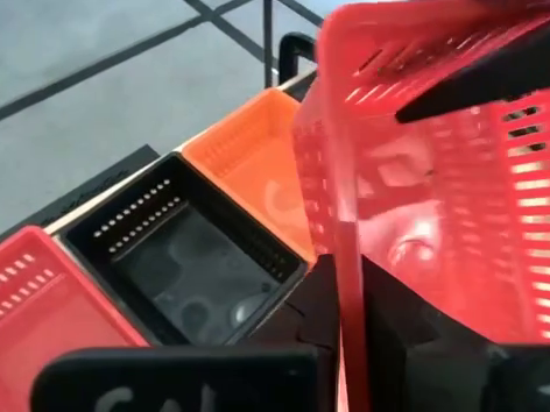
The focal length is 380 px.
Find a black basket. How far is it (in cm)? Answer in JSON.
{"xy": [180, 254], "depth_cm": 33.8}
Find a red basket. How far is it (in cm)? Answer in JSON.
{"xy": [19, 311], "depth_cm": 30.5}
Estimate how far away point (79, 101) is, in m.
1.635
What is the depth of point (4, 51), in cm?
178.2
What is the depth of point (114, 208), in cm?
30.5
